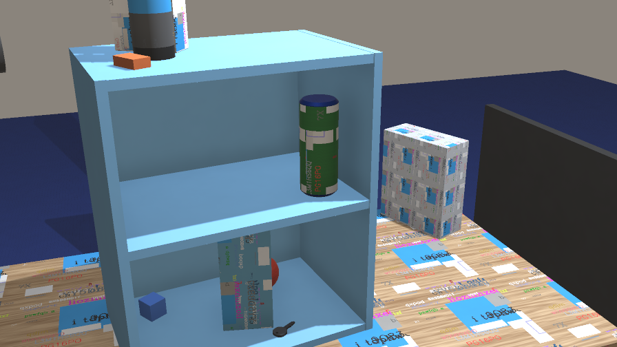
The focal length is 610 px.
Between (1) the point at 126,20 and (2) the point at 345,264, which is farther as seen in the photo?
(2) the point at 345,264

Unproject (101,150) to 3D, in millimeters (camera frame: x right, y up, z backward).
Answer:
(-225, 25, -666)

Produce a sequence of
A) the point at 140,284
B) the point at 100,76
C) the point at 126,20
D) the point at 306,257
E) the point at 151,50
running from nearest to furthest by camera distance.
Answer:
1. the point at 100,76
2. the point at 151,50
3. the point at 126,20
4. the point at 140,284
5. the point at 306,257

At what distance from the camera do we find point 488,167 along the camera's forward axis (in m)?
1.338

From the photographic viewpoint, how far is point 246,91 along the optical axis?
0.945 metres

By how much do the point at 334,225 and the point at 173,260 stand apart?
26.7 cm

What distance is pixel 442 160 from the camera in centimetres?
112.7

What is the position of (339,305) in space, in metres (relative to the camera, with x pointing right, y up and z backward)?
(0.048, -0.205, -0.951)

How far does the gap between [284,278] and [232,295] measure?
171mm

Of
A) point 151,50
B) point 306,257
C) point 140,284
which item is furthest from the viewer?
point 306,257

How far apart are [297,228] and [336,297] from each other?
0.154m

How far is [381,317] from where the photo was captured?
0.941 meters

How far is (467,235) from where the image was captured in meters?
1.196

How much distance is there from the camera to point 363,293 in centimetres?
89.7

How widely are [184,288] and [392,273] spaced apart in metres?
0.353

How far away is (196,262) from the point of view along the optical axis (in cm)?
100.3

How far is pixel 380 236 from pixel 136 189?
1.676ft

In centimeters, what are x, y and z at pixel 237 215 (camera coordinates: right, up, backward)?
(-9.1, -5.5, -78.9)

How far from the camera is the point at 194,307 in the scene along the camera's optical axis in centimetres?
94.8

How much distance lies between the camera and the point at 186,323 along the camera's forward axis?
0.909m

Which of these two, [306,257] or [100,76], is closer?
[100,76]

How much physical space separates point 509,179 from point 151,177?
2.437ft
